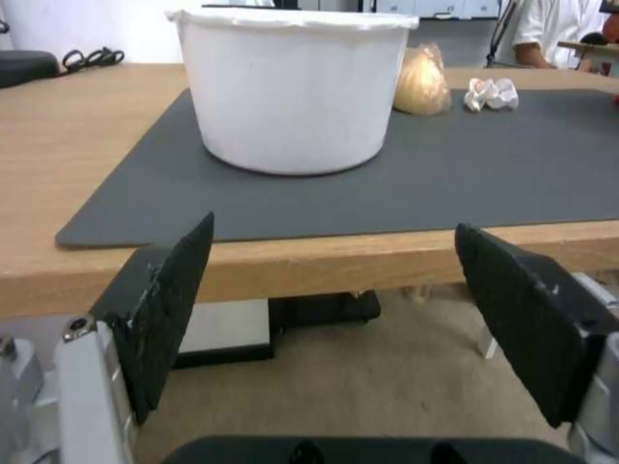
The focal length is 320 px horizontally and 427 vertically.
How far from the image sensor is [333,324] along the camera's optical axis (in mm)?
1293

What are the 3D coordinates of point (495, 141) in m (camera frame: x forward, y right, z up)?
(0.345, 0.207, 0.077)

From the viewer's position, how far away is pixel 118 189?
25.2cm

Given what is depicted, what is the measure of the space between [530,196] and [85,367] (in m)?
0.296

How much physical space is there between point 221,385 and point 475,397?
2.905 feet

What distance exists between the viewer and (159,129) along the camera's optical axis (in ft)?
1.175

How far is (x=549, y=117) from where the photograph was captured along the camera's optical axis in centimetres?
42.3

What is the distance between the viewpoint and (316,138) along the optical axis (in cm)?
25.3

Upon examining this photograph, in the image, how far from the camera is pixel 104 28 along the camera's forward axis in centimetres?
71.4

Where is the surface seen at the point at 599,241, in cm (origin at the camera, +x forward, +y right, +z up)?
(21.9, 20.5, -0.5)

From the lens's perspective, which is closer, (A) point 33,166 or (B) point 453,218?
(B) point 453,218

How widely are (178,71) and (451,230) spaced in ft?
2.018

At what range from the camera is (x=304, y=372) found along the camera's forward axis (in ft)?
3.724

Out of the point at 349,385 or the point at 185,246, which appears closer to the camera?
the point at 185,246

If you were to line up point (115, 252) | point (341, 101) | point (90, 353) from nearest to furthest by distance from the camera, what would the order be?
point (90, 353), point (115, 252), point (341, 101)

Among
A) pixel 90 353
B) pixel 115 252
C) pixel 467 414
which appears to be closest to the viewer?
pixel 90 353

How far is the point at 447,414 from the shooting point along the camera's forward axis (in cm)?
103.5

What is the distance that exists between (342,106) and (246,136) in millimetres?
78

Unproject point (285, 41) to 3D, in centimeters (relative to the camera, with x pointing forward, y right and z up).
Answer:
(21.0, -1.6, 9.7)

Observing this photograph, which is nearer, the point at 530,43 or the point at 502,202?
the point at 502,202

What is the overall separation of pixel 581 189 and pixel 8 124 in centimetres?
59.5

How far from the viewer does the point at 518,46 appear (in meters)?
1.787

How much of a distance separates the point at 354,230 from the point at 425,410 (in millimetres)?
1000
